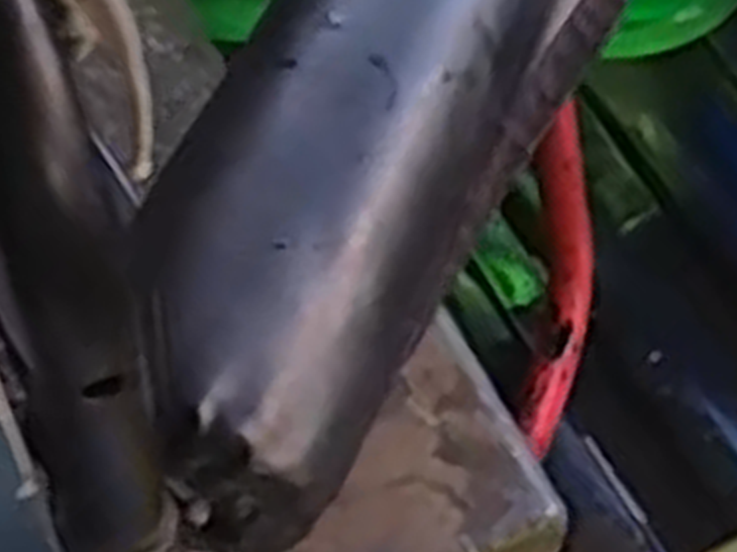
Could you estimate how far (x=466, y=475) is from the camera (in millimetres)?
643

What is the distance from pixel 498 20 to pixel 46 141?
31.7 centimetres

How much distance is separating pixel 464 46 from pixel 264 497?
21.2 cm

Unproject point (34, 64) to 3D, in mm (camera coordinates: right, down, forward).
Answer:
(-73, -46, 324)

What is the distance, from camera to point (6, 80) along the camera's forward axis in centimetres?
32.3

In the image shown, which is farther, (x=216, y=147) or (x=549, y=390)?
(x=549, y=390)

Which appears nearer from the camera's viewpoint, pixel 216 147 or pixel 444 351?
pixel 216 147

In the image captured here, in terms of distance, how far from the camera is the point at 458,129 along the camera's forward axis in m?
0.591

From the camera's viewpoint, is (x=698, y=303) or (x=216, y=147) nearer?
(x=216, y=147)

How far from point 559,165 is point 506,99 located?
279mm

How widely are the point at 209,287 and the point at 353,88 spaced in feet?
0.357

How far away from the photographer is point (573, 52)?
0.677 metres

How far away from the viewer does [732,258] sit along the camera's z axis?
1121mm

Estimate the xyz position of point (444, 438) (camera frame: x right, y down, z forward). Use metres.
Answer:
(0.033, 0.071, 0.653)

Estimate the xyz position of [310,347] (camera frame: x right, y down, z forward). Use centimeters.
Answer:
(-2.0, 2.4, 50.7)

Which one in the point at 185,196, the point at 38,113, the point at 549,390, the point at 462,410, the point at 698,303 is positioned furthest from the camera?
the point at 698,303

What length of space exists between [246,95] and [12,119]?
0.252 m

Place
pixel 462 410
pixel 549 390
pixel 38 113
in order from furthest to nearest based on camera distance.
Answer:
pixel 549 390 → pixel 462 410 → pixel 38 113

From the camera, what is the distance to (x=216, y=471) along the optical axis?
48.3 centimetres

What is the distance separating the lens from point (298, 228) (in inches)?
20.97

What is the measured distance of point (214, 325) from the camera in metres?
0.503

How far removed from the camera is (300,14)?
0.588m

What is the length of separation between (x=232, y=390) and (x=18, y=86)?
0.180 m
